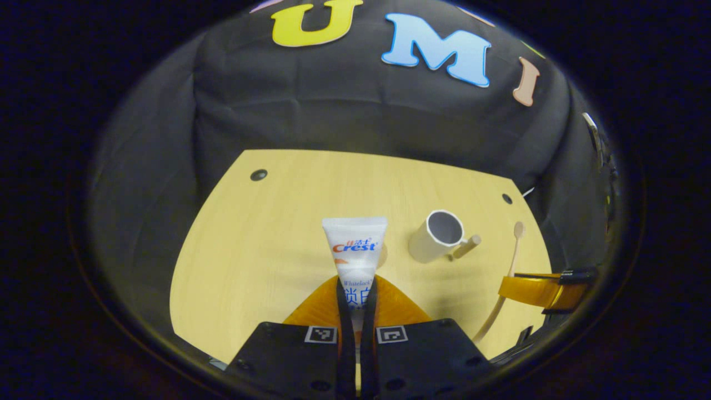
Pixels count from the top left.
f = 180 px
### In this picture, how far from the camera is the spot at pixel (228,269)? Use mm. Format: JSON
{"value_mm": 284}

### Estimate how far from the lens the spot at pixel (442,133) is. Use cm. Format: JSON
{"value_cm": 53.4}

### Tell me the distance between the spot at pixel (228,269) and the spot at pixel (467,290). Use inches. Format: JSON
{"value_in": 20.2}

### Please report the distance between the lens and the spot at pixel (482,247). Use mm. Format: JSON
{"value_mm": 355}

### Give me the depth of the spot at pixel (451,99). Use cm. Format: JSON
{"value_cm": 42.4}

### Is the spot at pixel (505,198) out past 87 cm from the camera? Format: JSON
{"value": false}

